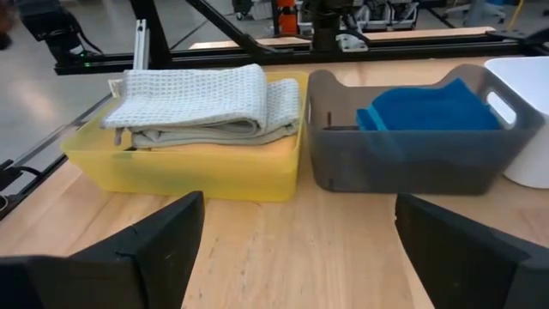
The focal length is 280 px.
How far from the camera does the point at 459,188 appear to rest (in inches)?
10.27

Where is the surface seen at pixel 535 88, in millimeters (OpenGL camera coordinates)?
(242, 63, -256)

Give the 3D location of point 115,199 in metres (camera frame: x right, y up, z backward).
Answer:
(-0.183, -0.049, -0.313)

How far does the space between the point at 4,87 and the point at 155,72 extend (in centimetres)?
364.8

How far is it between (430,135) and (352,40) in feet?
1.316

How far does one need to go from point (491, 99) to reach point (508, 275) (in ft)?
0.965

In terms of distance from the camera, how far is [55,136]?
1995mm

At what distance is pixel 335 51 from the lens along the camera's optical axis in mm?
554

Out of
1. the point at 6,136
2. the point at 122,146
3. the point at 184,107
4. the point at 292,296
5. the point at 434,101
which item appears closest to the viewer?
the point at 292,296

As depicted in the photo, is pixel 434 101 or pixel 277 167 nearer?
pixel 277 167

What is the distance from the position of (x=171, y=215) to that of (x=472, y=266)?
0.082 metres

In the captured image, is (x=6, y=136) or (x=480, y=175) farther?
(x=6, y=136)

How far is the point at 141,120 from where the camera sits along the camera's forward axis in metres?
0.294

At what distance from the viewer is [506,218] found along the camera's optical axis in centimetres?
24.4

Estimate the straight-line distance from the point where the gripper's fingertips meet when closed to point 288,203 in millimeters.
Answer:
177

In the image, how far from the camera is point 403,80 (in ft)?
1.551

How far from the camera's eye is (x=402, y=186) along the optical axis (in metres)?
0.270

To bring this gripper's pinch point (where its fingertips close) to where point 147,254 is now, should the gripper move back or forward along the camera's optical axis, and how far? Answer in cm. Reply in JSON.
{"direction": "back", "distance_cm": 4.5}

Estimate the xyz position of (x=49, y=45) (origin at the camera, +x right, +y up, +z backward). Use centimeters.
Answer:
(-50.9, 25.0, -61.4)

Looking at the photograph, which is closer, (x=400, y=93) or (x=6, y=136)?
(x=400, y=93)

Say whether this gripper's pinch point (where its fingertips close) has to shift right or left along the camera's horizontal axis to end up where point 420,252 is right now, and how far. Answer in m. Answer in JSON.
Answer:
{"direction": "right", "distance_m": 0.036}

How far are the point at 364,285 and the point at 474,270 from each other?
0.161 meters

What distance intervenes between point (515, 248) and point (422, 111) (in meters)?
0.247

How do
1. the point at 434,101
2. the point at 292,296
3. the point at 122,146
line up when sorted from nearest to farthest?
the point at 292,296 < the point at 434,101 < the point at 122,146

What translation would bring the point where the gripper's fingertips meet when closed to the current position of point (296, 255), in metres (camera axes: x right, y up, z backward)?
(0.007, -0.067, -0.129)

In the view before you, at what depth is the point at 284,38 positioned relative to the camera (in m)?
0.672

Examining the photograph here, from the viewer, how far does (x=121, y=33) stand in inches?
130.65
